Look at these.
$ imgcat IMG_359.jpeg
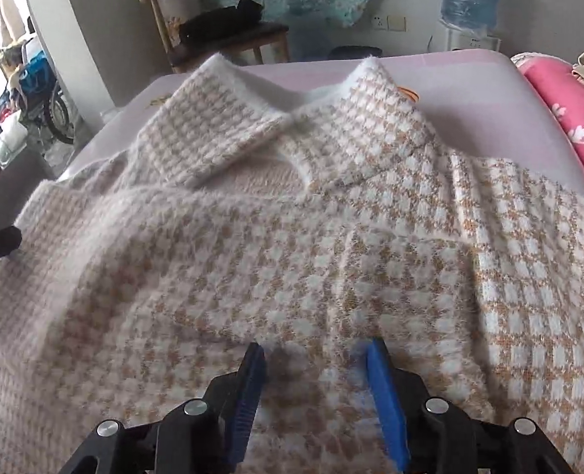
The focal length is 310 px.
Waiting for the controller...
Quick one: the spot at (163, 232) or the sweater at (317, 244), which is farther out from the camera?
The spot at (163, 232)
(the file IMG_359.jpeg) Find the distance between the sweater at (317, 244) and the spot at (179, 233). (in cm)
8 centimetres
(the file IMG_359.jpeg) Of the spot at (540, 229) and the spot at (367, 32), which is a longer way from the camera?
The spot at (367, 32)
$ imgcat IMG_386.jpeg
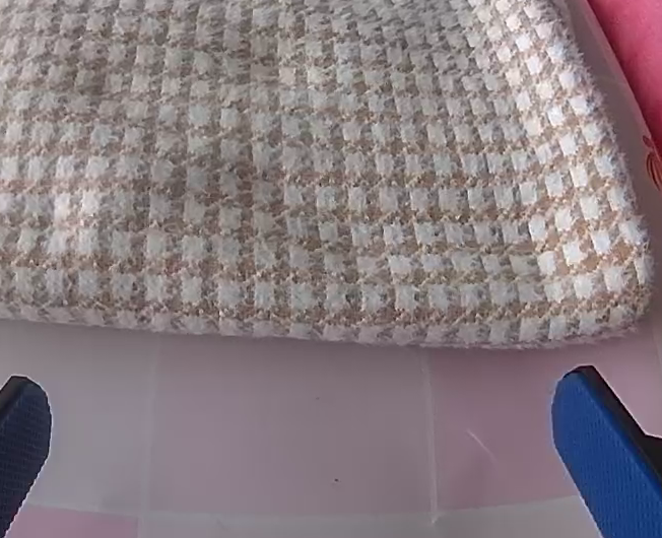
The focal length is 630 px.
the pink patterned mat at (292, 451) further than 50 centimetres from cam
Nope
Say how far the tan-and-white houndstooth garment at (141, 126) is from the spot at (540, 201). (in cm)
15 centimetres
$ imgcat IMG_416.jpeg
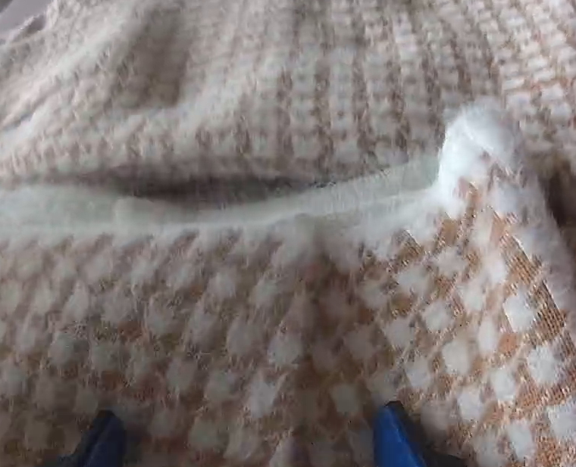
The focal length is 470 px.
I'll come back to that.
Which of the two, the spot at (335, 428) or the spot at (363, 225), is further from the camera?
The spot at (363, 225)
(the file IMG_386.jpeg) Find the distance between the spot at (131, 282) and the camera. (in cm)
20 centimetres
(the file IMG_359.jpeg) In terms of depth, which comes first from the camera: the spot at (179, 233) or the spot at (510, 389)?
The spot at (510, 389)
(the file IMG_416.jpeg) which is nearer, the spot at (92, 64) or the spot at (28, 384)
The spot at (28, 384)
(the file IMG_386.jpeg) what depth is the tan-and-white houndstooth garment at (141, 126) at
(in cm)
22 centimetres
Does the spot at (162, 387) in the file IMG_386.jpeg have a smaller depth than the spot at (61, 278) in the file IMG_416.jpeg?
Nope
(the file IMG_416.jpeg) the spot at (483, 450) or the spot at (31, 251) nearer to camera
The spot at (483, 450)
